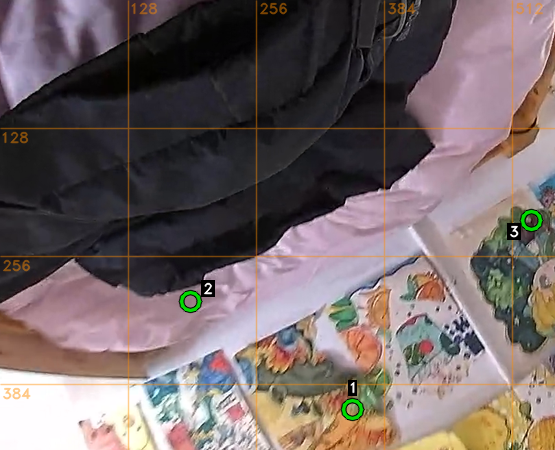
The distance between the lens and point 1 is nine hundred nine millimetres.
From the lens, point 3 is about eight hundred eighty-nine millimetres away.
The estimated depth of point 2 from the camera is eight hundred fifty-nine millimetres.
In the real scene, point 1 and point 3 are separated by six hundred fifteen millimetres, point to point.
